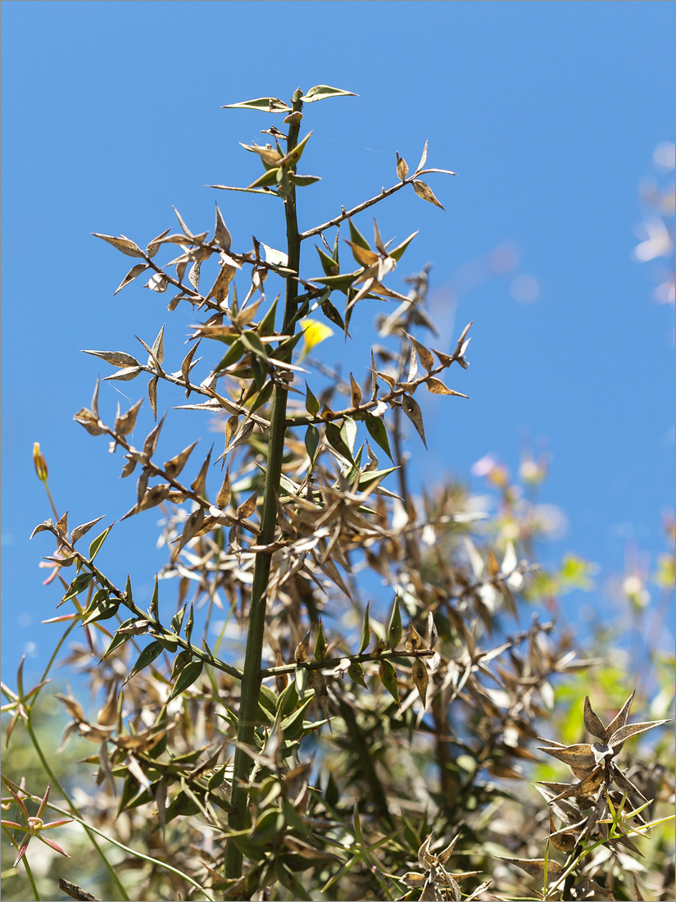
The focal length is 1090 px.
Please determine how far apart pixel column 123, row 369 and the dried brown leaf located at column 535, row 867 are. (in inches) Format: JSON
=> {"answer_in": 10.2}
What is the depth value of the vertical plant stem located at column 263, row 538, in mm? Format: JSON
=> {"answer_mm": 422}
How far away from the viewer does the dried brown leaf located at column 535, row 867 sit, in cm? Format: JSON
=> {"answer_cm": 44.4}
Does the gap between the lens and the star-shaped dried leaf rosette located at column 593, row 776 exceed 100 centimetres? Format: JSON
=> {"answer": false}
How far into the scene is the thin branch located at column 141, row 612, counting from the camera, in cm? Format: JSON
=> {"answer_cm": 41.7}
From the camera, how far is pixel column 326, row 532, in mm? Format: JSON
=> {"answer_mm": 367}
